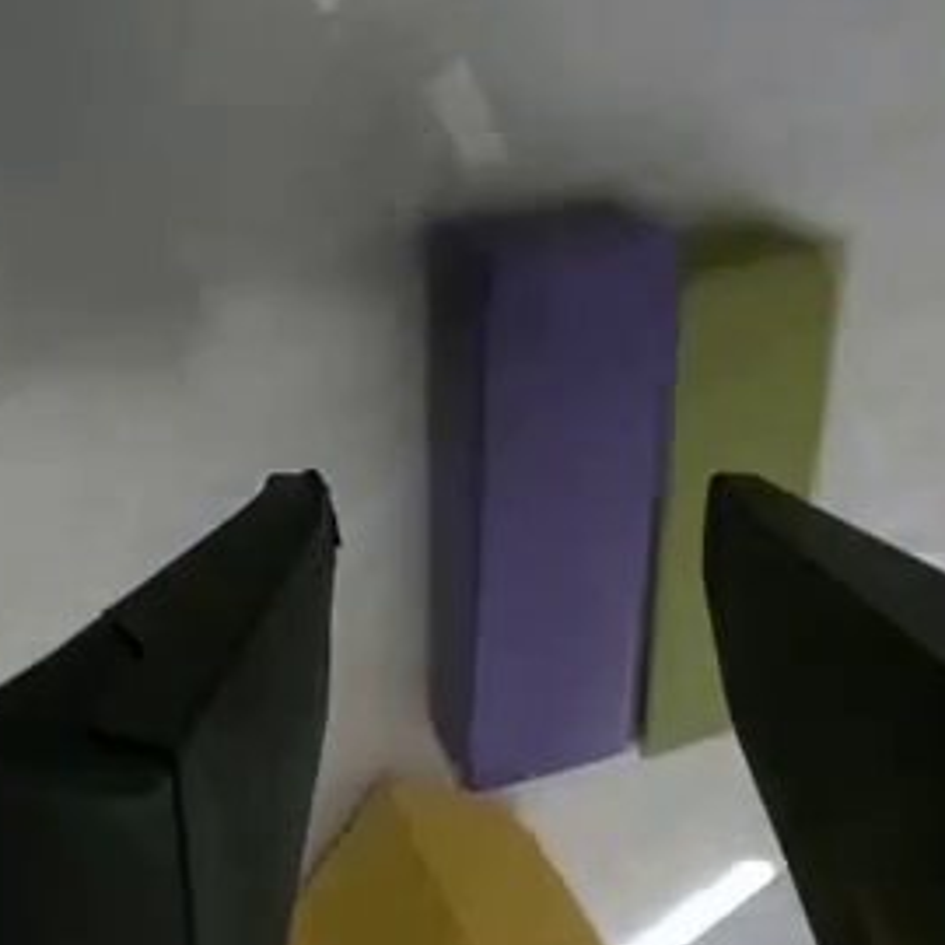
Of the two, the yellow block located at <439, 897> and the purple block located at <554, 278>, the farther is the yellow block.
Edge to edge, the purple block located at <554, 278> spans 27 mm.
